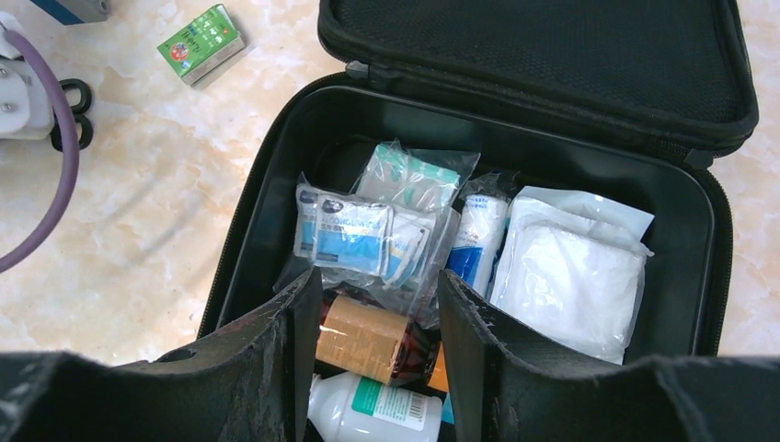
Q: Which of the kit or the orange cap located at x=437, y=382 leaves more empty space between itself and the bottom of the image?
A) the kit
B) the orange cap
A: A
Q: Pulling a blind down over this picture from the top, which disappears first: the brown bottle located at x=374, y=344 or the kit?
A) the kit
B) the brown bottle
A: A
Q: To touch the kit and then the brown bottle located at x=374, y=344, should the gripper travel to the right or left?
A) right
B) left
A: B
Q: To drag a cursor across this photo from the kit to the white bottle located at x=361, y=410, which way would you move the mouse, left or right?
A) left
B) right
A: A
Q: If the image is given a quarter turn clockwise, would the white bottle located at x=361, y=410 end up above or below the gauze roll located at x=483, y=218?
A) above
B) below
A: A
Q: Reading the camera's view from left to right, is the gripper reached after the gauze roll?
A) no
B) yes
A: A
